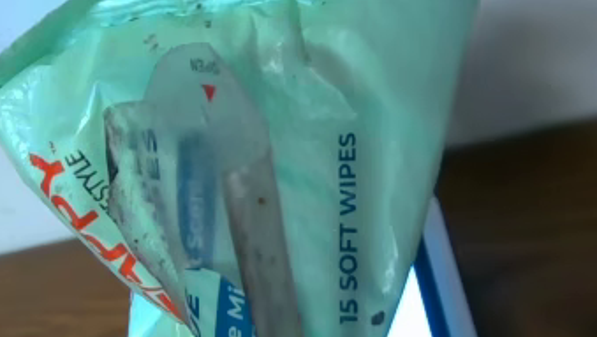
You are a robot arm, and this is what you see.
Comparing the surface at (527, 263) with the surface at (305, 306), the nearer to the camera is the surface at (305, 306).
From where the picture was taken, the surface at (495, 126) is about twenty-nine centimetres away.
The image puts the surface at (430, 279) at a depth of twenty centimetres.
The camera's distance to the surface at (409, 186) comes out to eight centimetres.
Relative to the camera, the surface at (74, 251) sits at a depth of thirty-nine centimetres.
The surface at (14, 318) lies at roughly thirty-eight centimetres from the camera.
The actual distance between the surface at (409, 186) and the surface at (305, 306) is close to two centimetres.
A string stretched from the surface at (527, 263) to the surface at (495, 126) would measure seven centimetres.
